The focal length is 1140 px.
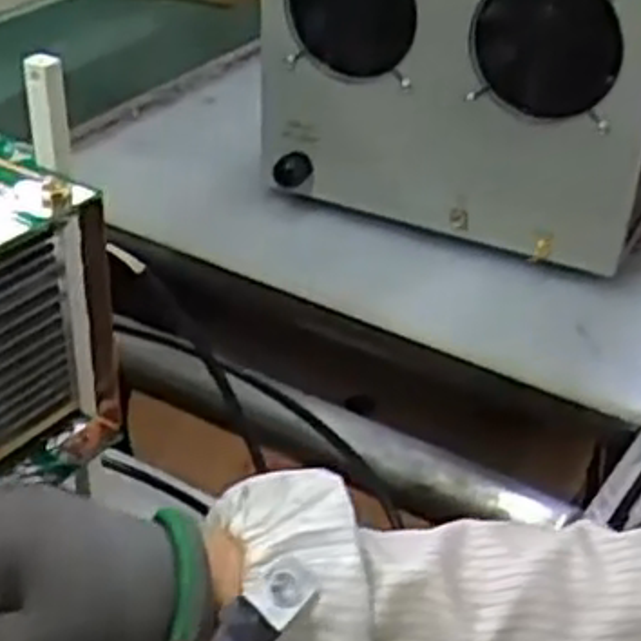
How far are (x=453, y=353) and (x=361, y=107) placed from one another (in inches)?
8.60

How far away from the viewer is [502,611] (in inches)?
17.05

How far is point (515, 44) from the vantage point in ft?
2.82

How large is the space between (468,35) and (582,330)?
0.24 metres

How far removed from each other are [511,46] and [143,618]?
0.58m

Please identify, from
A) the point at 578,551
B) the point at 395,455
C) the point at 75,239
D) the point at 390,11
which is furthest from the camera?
the point at 390,11

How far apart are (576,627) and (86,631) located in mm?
182

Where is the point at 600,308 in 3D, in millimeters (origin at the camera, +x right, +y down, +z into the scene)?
(221, -9, 915)

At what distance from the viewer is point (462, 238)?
0.98m

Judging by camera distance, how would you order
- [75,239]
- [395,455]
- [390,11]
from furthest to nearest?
[390,11]
[395,455]
[75,239]

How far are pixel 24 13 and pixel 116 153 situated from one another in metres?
0.48

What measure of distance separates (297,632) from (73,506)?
0.10m

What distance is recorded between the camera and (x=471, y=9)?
33.94 inches

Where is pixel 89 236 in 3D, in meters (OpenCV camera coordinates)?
(-0.110, -0.040, 0.541)

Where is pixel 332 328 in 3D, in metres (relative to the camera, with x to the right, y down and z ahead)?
(0.009, 0.007, 0.941)

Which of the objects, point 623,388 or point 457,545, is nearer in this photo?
point 457,545

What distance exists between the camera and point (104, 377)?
582 mm

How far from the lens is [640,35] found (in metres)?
0.82

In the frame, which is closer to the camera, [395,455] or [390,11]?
[395,455]

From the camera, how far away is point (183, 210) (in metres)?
1.00

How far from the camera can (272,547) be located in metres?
0.43

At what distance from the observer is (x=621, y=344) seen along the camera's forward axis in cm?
88.4

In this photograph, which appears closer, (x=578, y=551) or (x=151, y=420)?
(x=578, y=551)
